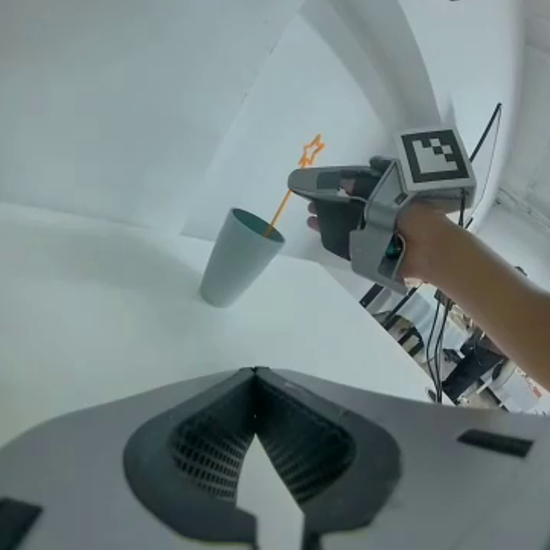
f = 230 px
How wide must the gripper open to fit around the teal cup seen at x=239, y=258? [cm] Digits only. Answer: 6.8
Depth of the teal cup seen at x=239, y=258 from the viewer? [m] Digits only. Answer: 0.272
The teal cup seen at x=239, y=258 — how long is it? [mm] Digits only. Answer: 136
